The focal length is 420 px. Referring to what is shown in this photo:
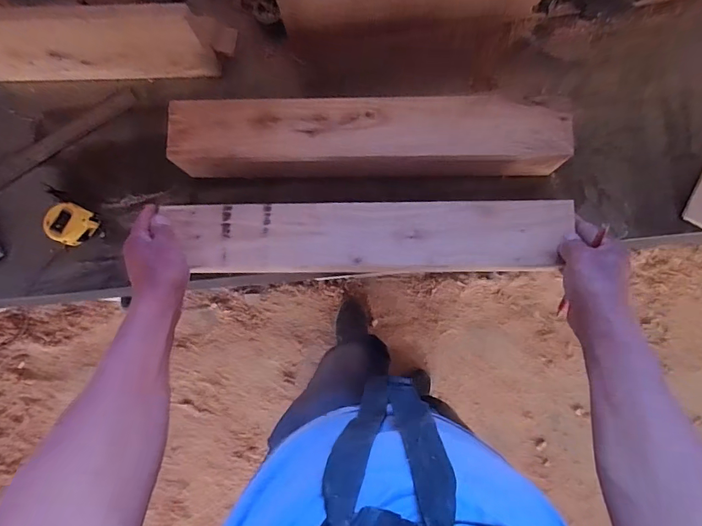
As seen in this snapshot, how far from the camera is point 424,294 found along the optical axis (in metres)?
1.357

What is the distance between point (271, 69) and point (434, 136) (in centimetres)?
28.8

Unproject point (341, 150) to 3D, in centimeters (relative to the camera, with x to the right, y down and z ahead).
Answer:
(-1.1, -13.8, 51.3)

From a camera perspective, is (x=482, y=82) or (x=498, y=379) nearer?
(x=482, y=82)

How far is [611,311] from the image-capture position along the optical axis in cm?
38.4

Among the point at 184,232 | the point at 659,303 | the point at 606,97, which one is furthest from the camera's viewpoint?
the point at 659,303

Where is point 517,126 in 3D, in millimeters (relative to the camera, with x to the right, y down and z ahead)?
(199, -163, 494)

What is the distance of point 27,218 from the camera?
62.4cm

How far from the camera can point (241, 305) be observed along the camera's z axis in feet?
4.562

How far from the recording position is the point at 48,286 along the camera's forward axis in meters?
0.596

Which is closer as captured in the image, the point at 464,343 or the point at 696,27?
the point at 696,27

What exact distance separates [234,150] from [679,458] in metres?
0.515

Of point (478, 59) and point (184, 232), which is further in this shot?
point (478, 59)

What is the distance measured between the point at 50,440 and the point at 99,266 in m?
0.345

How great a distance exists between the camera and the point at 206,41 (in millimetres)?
591

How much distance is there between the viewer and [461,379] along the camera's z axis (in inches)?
51.69

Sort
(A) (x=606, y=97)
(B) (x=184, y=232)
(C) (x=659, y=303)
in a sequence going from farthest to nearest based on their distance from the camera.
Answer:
(C) (x=659, y=303)
(A) (x=606, y=97)
(B) (x=184, y=232)

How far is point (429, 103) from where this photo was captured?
0.509 meters

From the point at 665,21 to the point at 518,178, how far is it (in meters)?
0.307

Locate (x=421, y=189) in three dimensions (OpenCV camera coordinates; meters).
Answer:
(0.103, -0.107, 0.607)

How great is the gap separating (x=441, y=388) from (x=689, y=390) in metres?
0.776

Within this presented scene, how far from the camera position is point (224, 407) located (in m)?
1.337

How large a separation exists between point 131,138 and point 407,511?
1.992 feet
